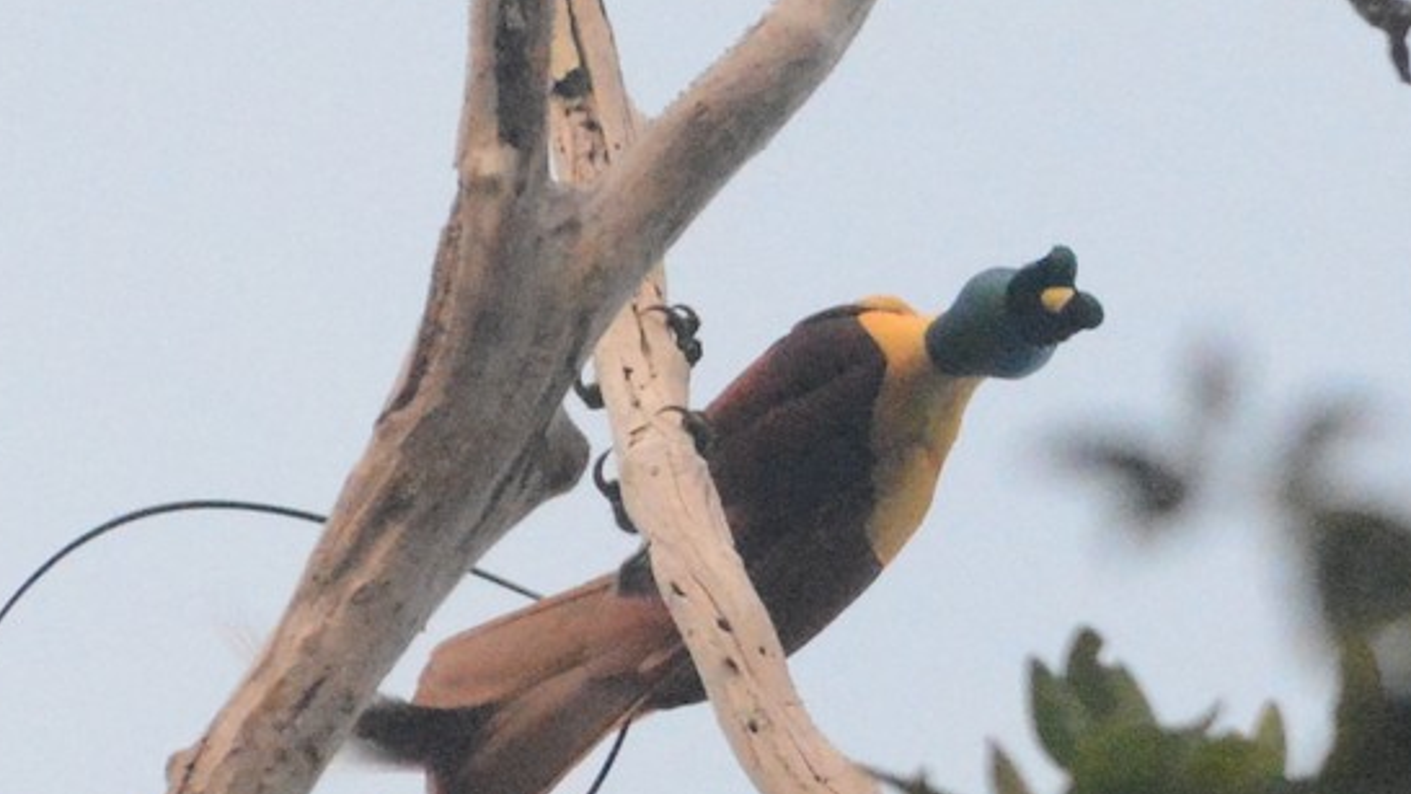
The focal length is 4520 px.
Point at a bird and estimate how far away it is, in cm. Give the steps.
Position in the image: (786, 518)
Opposite edges: (427, 784), (1073, 257)
Size in the image = √((1073 − 427)² + (784 − 257)²) = 834 px
Physical size ≈ 30.0 cm
Distance = focal length × physical size ÷ size in the image = 4520 × 30.0 ÷ 834 = 162.6 cm
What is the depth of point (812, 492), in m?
1.631
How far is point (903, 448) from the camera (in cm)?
163.8
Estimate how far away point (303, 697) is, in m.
1.144
